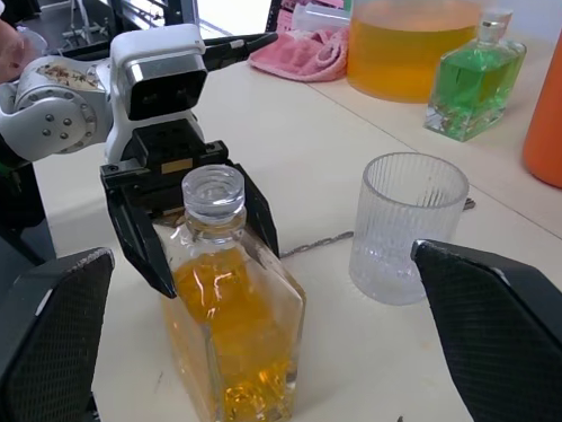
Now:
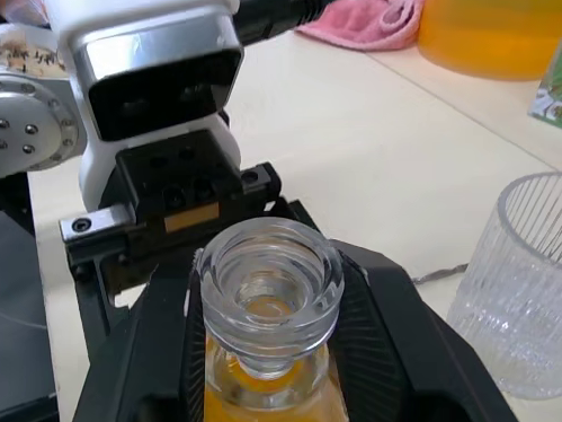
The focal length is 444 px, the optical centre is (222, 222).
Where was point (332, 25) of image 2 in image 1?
[280, 61]
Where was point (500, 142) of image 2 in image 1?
[402, 148]
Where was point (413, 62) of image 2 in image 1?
[343, 90]
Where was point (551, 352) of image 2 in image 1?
[404, 267]
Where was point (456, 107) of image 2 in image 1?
[373, 123]
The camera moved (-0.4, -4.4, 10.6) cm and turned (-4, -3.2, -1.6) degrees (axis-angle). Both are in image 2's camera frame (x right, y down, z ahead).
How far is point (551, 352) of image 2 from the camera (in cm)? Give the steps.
Match in image 1: (404, 267)
Lens distortion: too large to triangulate
Estimated depth ≈ 19.3 cm
